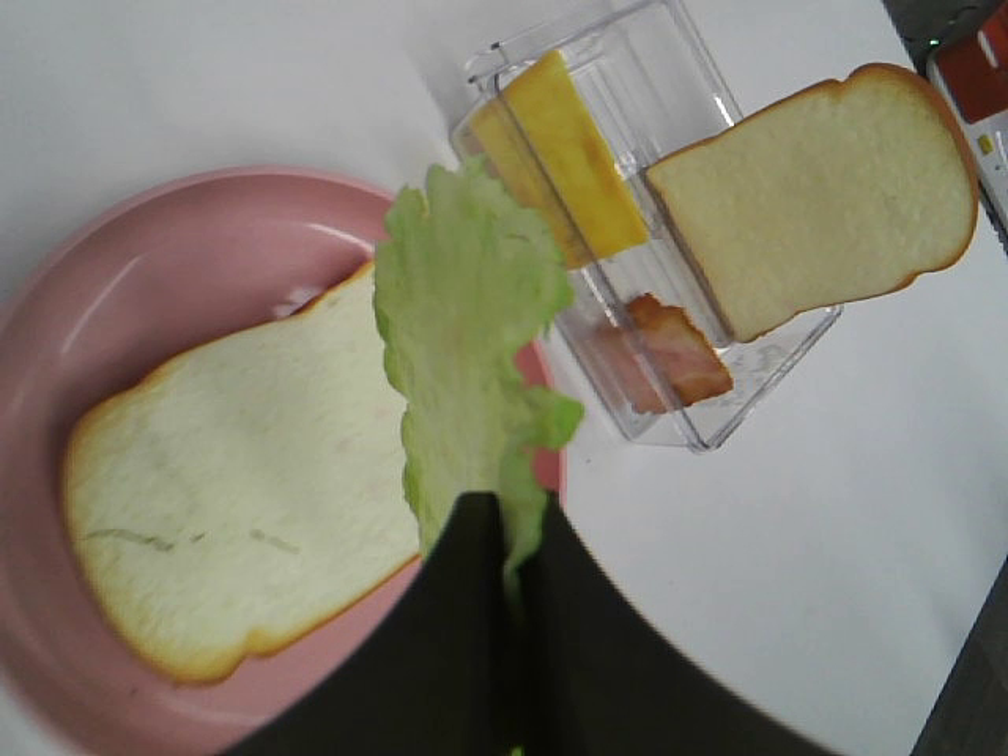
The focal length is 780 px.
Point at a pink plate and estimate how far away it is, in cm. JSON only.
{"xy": [191, 263], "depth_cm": 27.9}
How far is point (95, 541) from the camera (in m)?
0.234
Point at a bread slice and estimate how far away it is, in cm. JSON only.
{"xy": [838, 196], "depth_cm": 36.1}
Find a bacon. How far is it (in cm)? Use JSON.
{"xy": [687, 363], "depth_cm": 31.4}
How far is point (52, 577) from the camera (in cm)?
23.9
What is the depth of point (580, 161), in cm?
30.6
